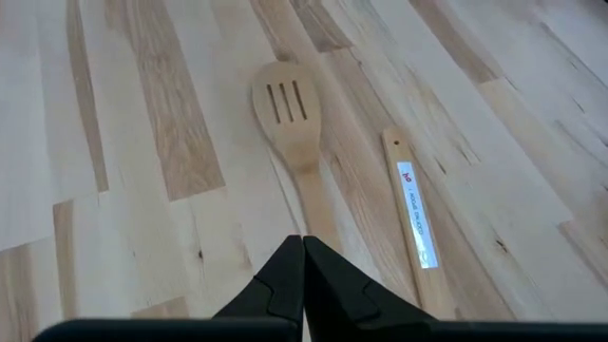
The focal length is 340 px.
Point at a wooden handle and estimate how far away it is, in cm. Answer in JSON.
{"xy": [435, 296], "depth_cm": 24.9}
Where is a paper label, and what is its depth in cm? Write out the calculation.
Position in the image: (410, 185)
Edge pixels: (405, 161), (429, 267)
Apparent size = sqrt((429 - 405)^2 + (267 - 161)^2) = 109 px
Real size: about 8.8 cm
Distance from the camera = focal length * real size / apparent size = 340 * 8.8 / 109 = 27.4 cm
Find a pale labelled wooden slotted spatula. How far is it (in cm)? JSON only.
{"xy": [285, 99], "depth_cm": 31.9}
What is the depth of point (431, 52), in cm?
35.7
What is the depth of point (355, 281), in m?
0.07
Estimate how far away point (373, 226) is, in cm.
27.1
